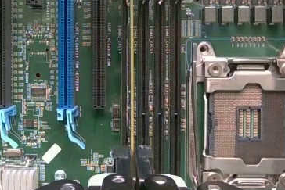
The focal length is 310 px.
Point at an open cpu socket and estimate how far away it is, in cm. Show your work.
Position in the image: (250, 123)
Endpoints: (250, 57), (255, 189)
Size in pixels = sqrt((255 - 250)**2 + (189 - 57)**2) = 132 px
Physical size ~ 8.3 cm
Distance = focal length * physical size / size in pixels = 310 * 8.3 / 132 = 19.5 cm
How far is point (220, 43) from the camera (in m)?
0.20
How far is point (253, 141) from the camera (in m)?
0.20
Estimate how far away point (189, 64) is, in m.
0.20
